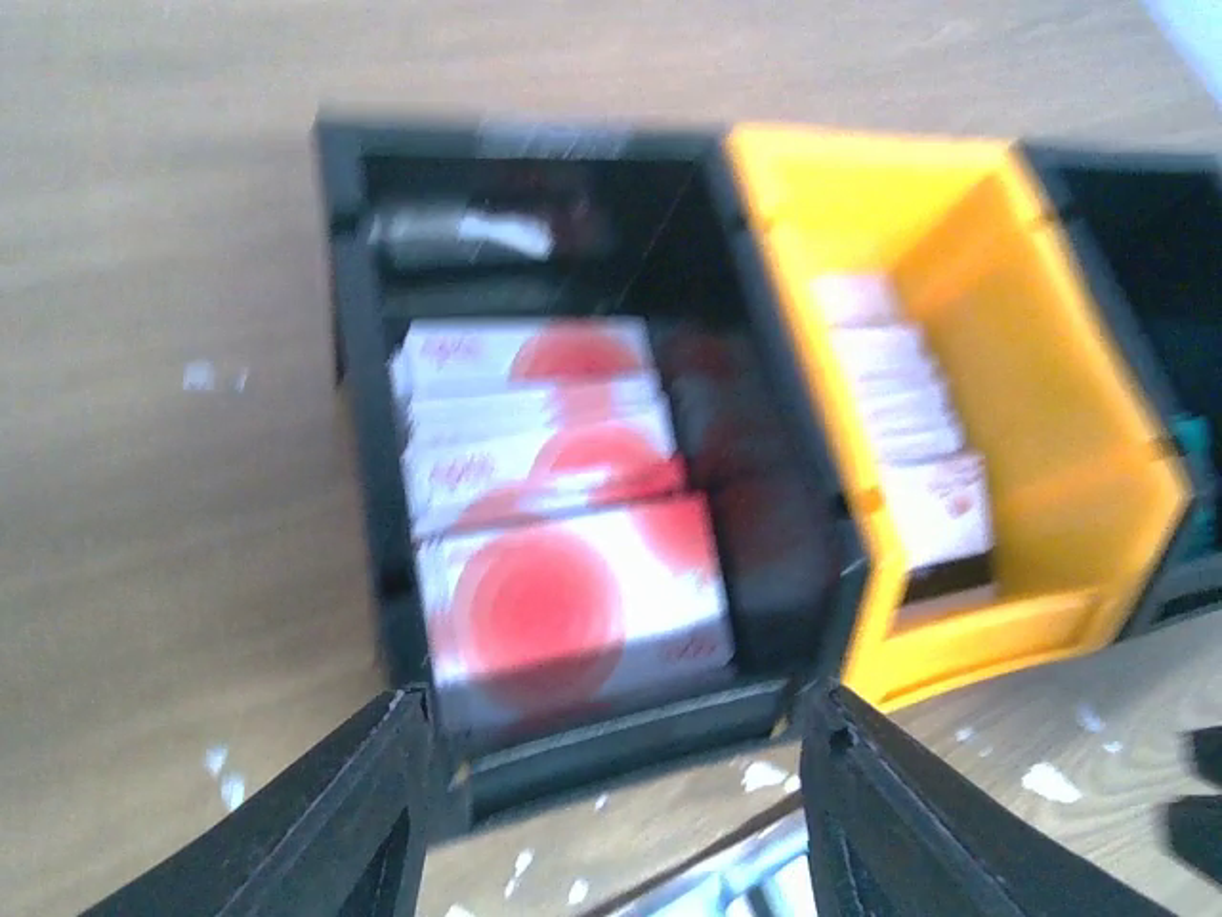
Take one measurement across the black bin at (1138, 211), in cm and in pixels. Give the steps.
Actual size: about 17.8 cm
Edge pixels: (1120, 151), (1210, 606)
Apparent size = sqrt((1210 - 1120)^2 + (606 - 151)^2) = 464 px
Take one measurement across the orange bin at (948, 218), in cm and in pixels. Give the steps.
Actual size: about 18.4 cm
Edge pixels: (918, 138), (1034, 664)
Apparent size = sqrt((1034 - 918)^2 + (664 - 138)^2) = 539 px
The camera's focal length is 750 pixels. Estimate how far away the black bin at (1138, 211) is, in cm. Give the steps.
Depth = focal length * actual size / apparent size = 750 * 17.8 / 464 = 28.8 cm
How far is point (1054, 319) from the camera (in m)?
0.254
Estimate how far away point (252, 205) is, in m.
0.263
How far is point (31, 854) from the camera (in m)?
0.182
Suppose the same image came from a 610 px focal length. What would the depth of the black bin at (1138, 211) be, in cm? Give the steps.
Depth = focal length * actual size / apparent size = 610 * 17.8 / 464 = 23.4 cm
